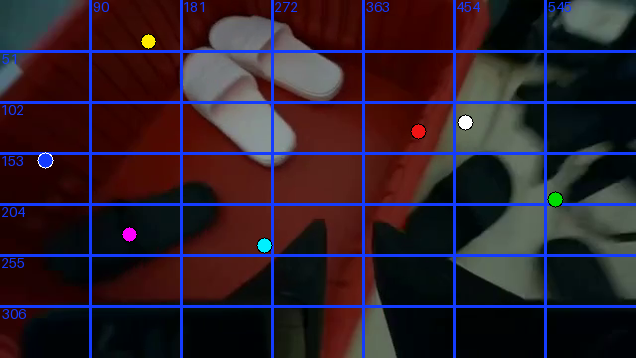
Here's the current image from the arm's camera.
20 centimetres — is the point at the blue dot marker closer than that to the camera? no
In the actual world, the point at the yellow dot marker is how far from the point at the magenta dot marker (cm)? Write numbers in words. twenty-eight centimetres
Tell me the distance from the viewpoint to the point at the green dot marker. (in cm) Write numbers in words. fifty-one centimetres
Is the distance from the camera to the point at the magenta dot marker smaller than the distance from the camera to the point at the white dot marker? yes
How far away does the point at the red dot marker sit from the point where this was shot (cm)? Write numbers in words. thirty-four centimetres
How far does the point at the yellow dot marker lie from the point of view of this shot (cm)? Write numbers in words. forty-seven centimetres
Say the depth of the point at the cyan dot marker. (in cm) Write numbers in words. forty-nine centimetres
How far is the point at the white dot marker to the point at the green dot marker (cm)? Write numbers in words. nineteen centimetres
